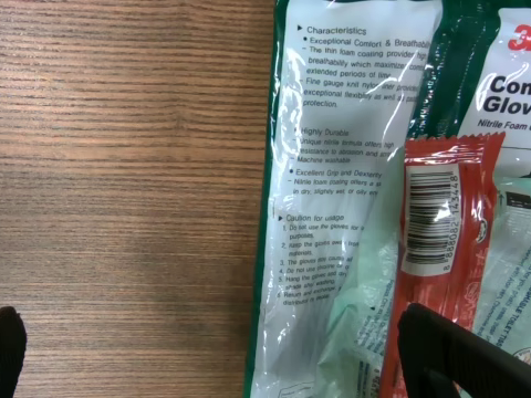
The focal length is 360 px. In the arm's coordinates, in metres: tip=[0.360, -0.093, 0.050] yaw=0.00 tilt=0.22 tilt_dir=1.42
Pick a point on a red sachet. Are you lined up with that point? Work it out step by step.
Red sachet: pixel (450, 189)
Spot straight below the gripper: (205, 247)
Error right in the picture: about 0.065 m
Error up in the picture: about 0.036 m
Picture right, in the arm's axes = (cos(yaw), sin(yaw)) = (cos(0.00), sin(0.00)) = (1.000, 0.000)
Picture up, in the arm's axes = (-sin(yaw), cos(yaw)) = (0.000, 1.000)
Move = error right * picture right + error up * picture up = 0.065 * (1.000, 0.000) + 0.036 * (0.000, 1.000) = (0.065, 0.036) m
New position = tip + move = (0.360, -0.093) + (0.065, 0.036) = (0.425, -0.057) m
Distance to move = sqrt(0.065^2 + 0.036^2) = 0.074 m
Lined up (within 0.02 m)? 0.074 >= 0.02, so no
